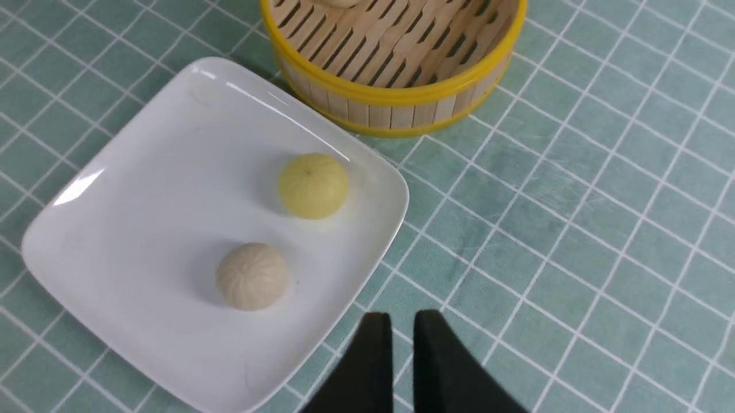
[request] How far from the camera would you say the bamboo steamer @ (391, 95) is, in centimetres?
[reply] Maybe 40.8 centimetres.
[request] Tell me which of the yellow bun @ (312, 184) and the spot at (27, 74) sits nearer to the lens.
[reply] I'd say the yellow bun @ (312, 184).
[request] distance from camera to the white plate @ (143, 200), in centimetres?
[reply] 44.7 centimetres from the camera.
